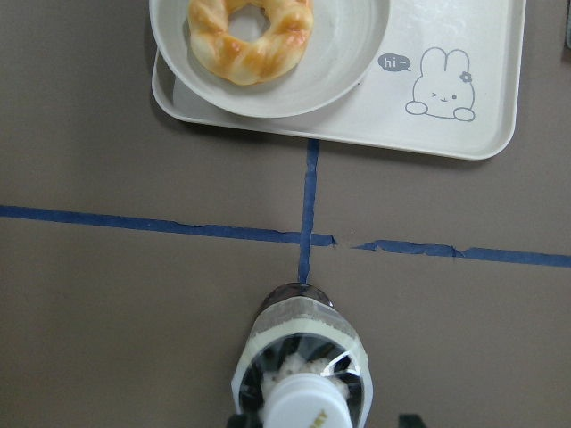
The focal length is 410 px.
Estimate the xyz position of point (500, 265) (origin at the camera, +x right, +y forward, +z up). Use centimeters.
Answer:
(18.1, 35.0, -4.5)

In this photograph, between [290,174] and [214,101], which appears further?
[290,174]

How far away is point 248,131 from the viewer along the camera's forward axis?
0.360 meters

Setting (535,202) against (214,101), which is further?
(535,202)

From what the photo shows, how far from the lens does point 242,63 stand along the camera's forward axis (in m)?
0.332

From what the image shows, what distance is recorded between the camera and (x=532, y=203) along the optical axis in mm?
354

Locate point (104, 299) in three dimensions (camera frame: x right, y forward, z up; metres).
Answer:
(-0.154, 0.350, -0.074)

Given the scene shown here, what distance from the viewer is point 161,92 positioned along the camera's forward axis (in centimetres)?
35.7

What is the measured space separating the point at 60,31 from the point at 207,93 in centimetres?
15.6

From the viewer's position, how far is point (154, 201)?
356 millimetres

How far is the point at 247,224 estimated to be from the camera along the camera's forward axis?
0.354 meters

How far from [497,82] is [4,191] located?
440 millimetres

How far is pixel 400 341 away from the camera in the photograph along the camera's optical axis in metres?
0.346

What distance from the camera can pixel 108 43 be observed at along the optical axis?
0.368m

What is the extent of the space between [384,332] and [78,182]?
11.50 inches

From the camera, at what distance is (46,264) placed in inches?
13.89

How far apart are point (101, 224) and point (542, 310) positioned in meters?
0.383

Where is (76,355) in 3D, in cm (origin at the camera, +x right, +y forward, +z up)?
(-17.7, 34.7, -12.0)

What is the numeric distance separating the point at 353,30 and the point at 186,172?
19.1 centimetres

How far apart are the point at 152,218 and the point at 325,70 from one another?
19.6 centimetres
